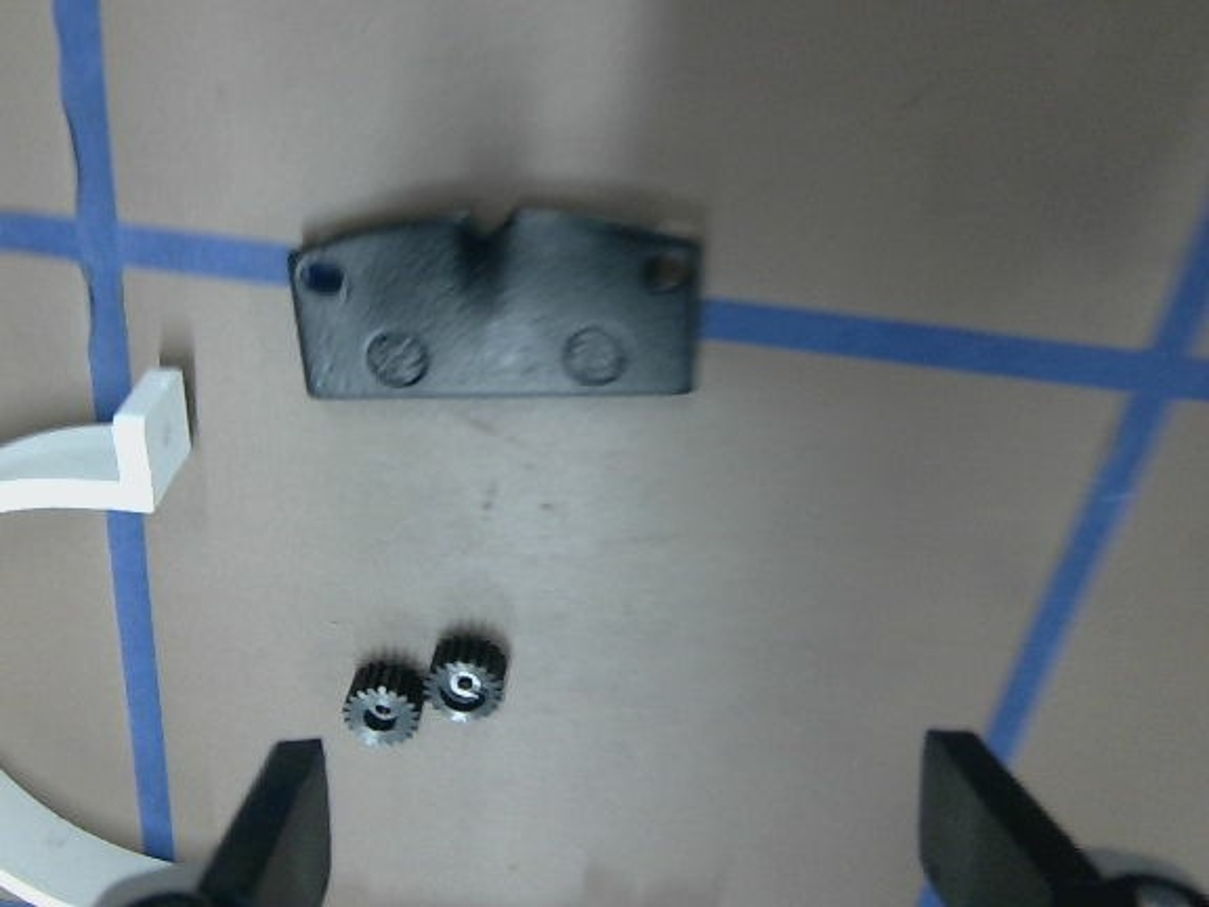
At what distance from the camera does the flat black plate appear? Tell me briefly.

0.193 m.

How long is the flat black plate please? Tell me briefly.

0.080 m.

